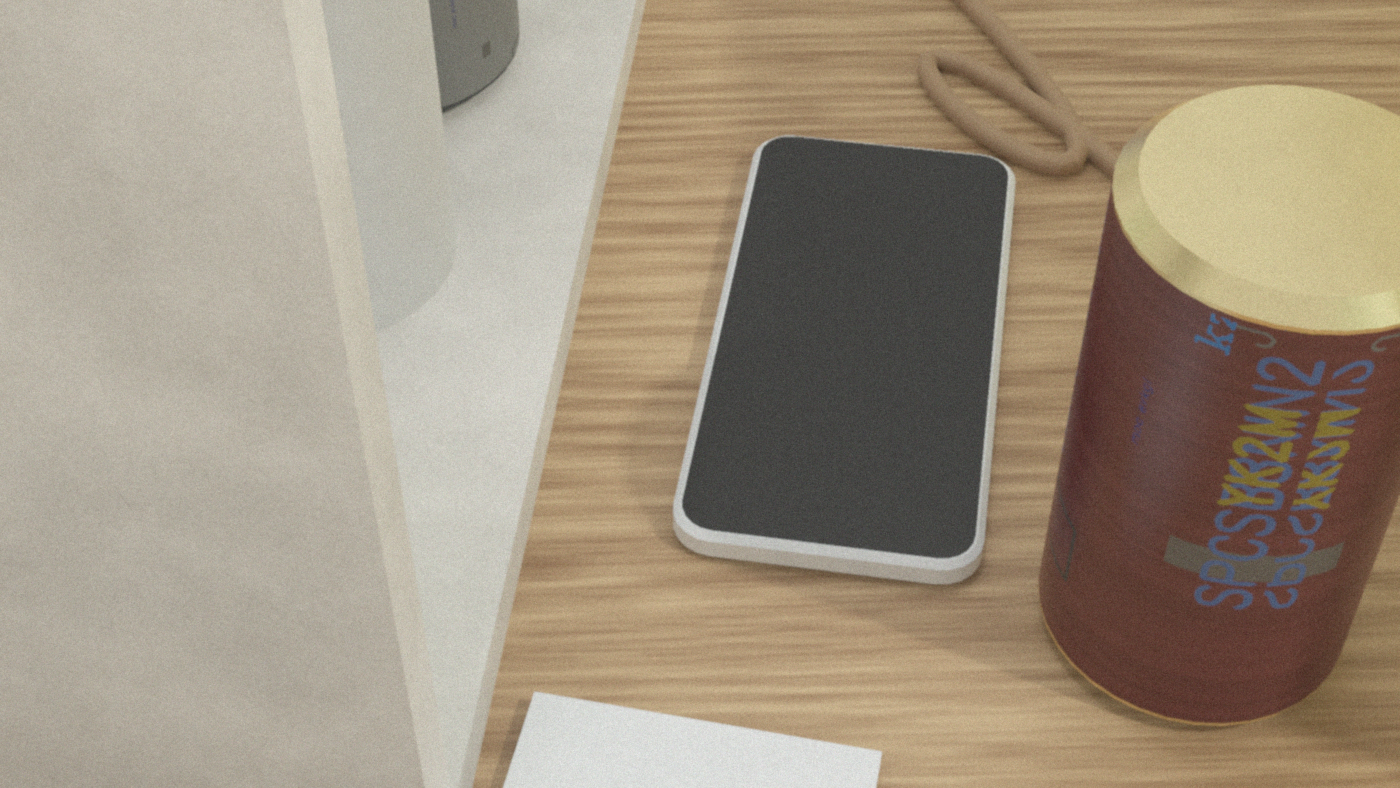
The phone @ (854, 364) is at a depth of 48.7 centimetres.
From the viewpoint of this photo, point (1347, 557) is 38.7 centimetres away.
The estimated distance from the phone @ (854, 364) to the can @ (1232, 406) is 14.4 centimetres.
The segment joining point (394, 390) and point (1340, 102) has a length of 22.1 centimetres.
The image puts point (394, 390) at a depth of 47.4 centimetres.
Judging by eye, point (1237, 740) is 42.1 centimetres from the camera.
